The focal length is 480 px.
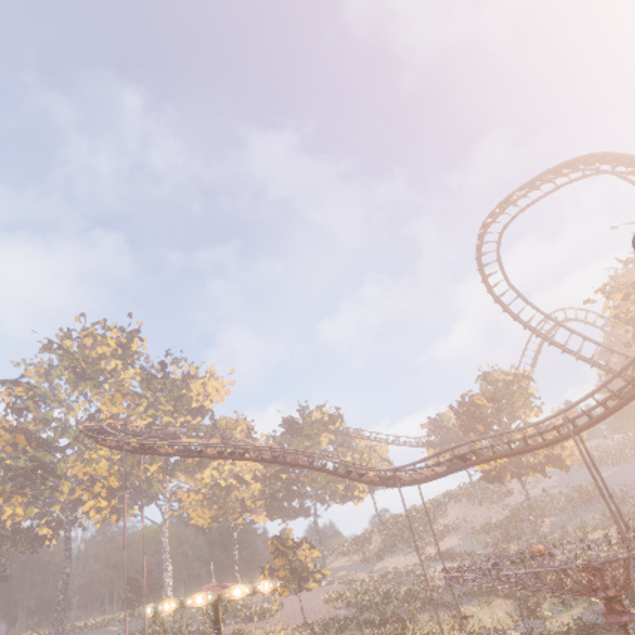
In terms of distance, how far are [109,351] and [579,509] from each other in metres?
61.1

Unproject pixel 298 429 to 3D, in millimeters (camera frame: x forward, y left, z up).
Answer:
(63368, 3004, -14385)

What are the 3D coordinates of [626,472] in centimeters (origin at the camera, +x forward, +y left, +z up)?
(6274, -3618, -1813)

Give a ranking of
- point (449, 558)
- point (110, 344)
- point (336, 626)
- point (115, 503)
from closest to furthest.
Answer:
point (336, 626)
point (449, 558)
point (115, 503)
point (110, 344)

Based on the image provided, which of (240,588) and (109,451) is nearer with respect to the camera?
(240,588)

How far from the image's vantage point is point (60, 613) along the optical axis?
57.9 meters

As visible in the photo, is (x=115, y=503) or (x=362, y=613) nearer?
(x=362, y=613)

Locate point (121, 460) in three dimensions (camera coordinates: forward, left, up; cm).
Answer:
(5756, 2442, -1746)

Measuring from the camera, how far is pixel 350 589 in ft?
164

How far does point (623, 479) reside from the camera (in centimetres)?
5963

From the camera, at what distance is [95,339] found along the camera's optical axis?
71491 mm

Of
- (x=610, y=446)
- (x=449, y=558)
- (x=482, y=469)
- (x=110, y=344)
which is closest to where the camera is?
(x=482, y=469)

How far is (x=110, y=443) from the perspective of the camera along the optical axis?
132 ft

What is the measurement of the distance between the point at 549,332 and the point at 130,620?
65.1 m

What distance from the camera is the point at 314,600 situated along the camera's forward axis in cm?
5216

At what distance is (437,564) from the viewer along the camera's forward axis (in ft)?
173

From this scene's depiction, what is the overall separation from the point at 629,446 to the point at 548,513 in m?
22.8

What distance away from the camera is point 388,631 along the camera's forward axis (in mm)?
34186

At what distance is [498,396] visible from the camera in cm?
4992

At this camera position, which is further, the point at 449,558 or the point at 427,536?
the point at 427,536

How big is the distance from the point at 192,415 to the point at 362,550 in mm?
28344

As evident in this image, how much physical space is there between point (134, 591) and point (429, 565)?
36000 millimetres

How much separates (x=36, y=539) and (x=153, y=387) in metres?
28.4
